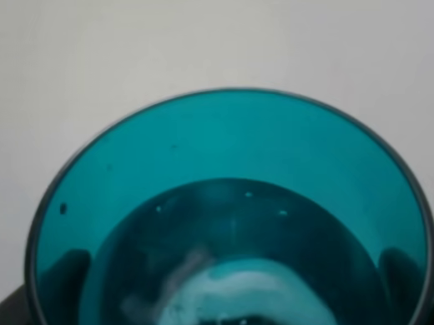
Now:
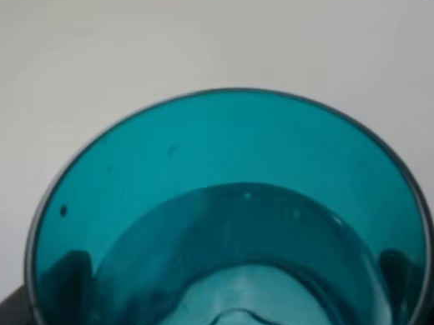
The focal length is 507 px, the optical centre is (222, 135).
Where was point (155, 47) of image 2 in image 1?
out of view
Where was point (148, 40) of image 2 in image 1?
out of view
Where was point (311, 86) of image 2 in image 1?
out of view
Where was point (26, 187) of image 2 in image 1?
[82, 42]
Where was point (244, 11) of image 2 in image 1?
out of view
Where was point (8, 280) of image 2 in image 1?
[44, 131]
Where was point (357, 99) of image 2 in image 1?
out of view
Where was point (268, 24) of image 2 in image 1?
out of view
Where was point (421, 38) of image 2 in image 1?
out of view
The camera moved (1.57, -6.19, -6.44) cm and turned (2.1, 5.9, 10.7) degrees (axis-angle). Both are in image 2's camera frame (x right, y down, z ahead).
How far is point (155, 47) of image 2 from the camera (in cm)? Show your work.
In image 1: out of view, so can't triangulate
Depth ≈ 45.8 cm
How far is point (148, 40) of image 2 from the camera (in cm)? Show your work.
In image 1: out of view, so can't triangulate
Depth ≈ 46.5 cm
